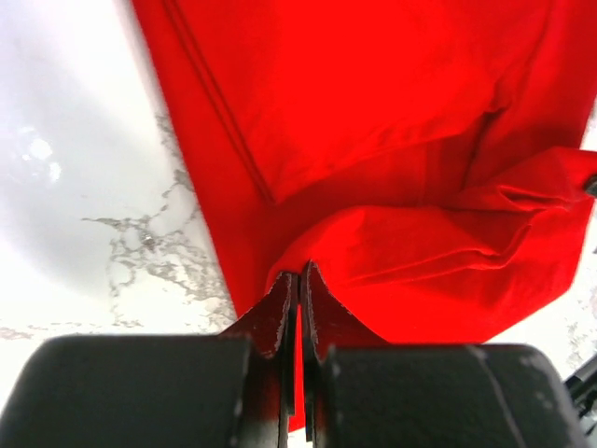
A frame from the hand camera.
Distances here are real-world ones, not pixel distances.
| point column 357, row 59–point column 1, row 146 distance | 5.1 inches |
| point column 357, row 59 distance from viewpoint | 5.8 inches |
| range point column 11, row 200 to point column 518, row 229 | 8.6 inches |
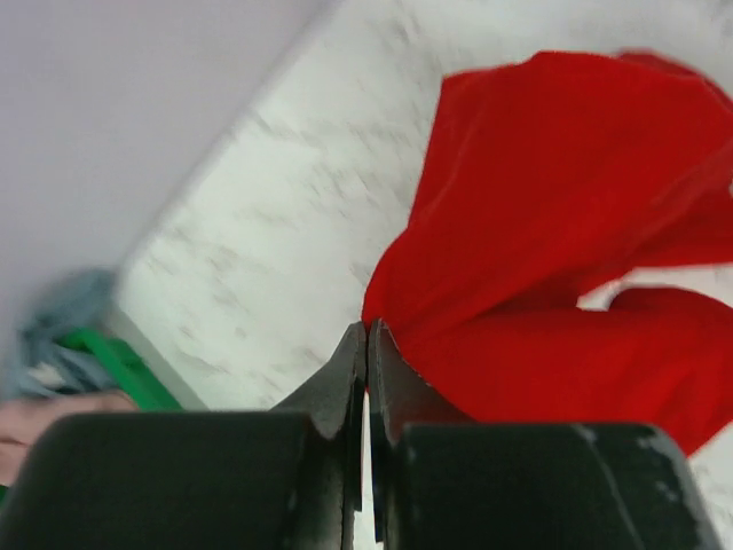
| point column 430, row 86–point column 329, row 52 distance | 5.0 inches |
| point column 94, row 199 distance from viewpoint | 17.7 inches |
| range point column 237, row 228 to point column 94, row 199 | 5.7 inches |
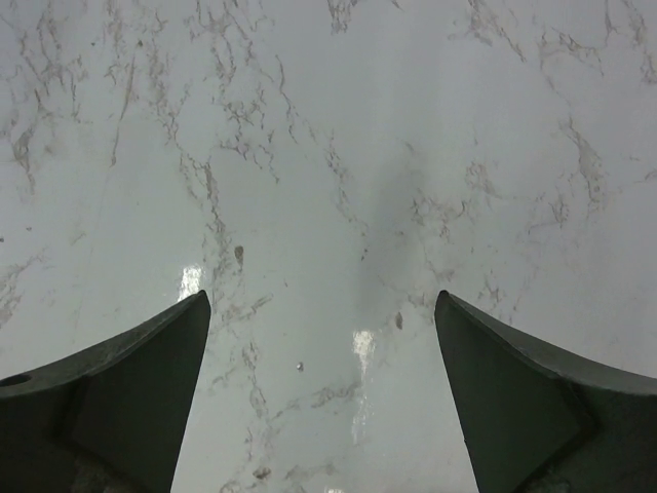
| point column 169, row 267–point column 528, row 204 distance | 10.7 inches |
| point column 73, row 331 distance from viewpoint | 11.9 inches |
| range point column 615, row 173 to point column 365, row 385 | 9.6 inches |
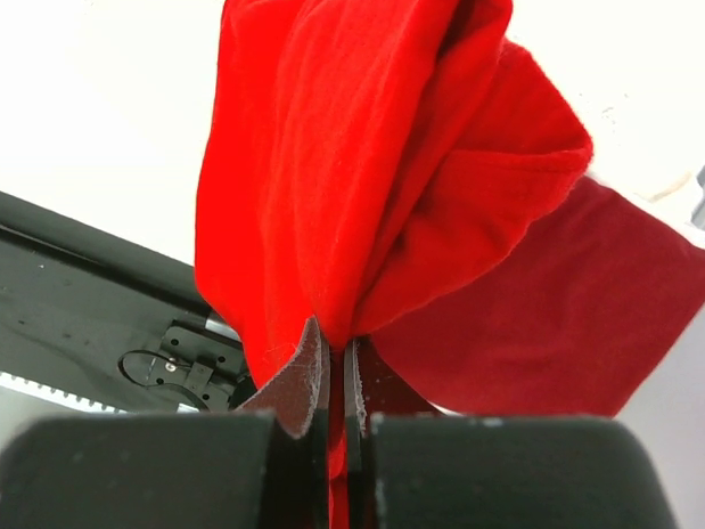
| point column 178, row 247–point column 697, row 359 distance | 17.0 inches |
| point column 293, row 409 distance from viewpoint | 3.0 inches |
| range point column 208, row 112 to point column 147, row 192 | 3.0 inches |
